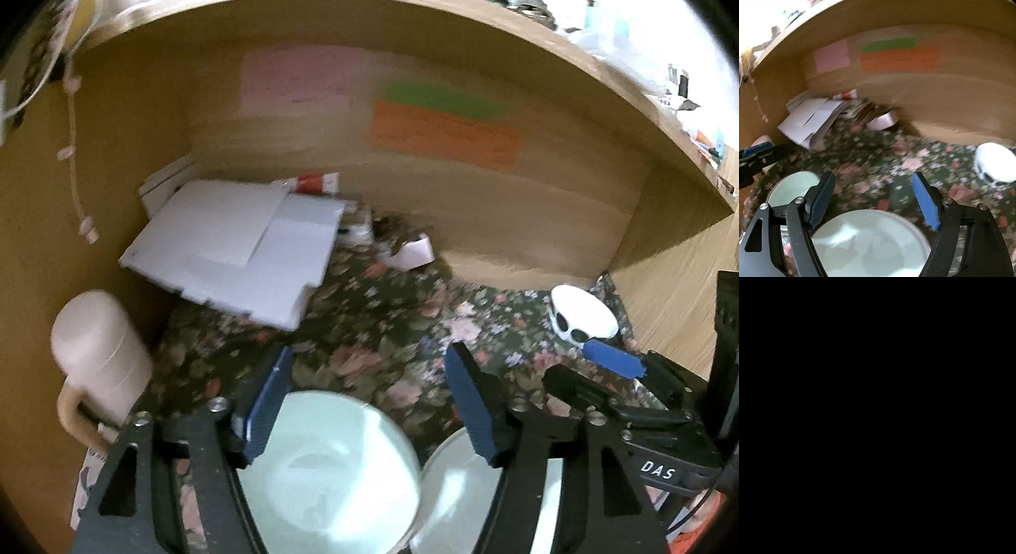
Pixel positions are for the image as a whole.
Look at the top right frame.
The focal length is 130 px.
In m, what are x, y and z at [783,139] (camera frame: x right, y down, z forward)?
(-0.324, 0.002, 0.372)

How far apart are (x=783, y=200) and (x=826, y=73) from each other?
0.410 meters

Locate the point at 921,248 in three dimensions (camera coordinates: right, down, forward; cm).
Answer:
(6.7, 16.0, 13.4)

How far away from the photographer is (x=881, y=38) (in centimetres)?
26.3

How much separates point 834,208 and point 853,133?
0.600ft

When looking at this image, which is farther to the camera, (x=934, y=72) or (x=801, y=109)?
(x=801, y=109)

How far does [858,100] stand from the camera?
38.2 cm

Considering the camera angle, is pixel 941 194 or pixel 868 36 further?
pixel 868 36

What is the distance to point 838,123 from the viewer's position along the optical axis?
1.045 ft

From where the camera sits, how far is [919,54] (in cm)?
25.8

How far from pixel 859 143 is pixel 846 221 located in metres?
0.195

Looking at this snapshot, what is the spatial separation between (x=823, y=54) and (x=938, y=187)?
1.652ft

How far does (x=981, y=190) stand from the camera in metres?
0.210

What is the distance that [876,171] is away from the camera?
1.027 ft

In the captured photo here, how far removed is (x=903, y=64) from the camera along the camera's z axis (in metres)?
0.290

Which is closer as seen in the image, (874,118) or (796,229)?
(796,229)

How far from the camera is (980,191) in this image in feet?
0.692
